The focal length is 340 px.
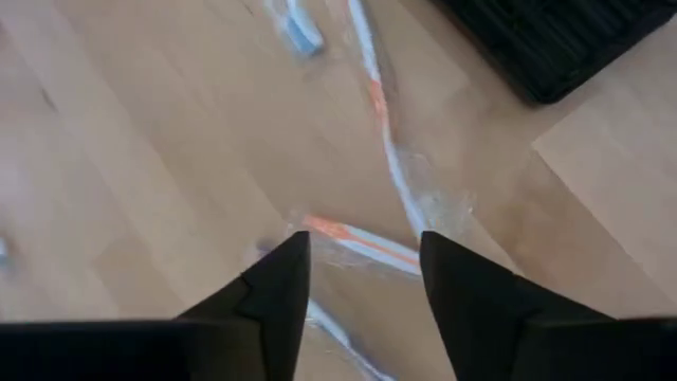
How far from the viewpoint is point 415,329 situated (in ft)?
0.646

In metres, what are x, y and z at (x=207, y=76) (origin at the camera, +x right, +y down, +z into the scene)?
(-0.087, -0.075, 0.231)

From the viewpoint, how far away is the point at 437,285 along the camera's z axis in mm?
92

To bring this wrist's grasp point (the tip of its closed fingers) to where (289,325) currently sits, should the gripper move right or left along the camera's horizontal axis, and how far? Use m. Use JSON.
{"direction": "left", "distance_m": 0.021}

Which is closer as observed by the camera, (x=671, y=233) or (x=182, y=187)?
(x=671, y=233)

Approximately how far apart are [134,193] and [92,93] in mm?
83

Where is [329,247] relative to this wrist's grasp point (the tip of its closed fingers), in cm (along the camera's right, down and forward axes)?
(-1.5, 1.7, 10.1)

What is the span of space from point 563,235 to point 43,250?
0.355 meters

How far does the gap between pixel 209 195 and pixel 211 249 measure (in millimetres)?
36

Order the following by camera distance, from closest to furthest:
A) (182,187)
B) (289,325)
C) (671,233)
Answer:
(289,325) → (671,233) → (182,187)

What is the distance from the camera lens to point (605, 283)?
178 millimetres

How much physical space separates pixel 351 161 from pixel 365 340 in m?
0.107

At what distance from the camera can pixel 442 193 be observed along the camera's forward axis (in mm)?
197

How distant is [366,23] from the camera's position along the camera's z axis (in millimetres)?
208

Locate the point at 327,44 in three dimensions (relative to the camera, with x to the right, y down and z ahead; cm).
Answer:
(-0.6, -8.9, 21.3)

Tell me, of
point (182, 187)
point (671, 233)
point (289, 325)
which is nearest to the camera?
point (289, 325)

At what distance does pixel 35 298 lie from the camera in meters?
0.261

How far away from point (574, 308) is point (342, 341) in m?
0.165

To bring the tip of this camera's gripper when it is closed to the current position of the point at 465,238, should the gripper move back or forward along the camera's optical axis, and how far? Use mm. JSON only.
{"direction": "forward", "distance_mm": 85}

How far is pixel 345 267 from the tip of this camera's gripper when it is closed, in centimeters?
10.3

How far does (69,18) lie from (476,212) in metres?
0.322

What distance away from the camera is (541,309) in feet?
0.197

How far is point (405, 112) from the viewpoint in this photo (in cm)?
20.2

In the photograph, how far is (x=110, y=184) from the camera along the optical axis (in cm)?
24.7

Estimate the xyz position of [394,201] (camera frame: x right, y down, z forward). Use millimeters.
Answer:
(34, 8, 203)

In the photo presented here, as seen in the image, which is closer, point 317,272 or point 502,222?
point 502,222
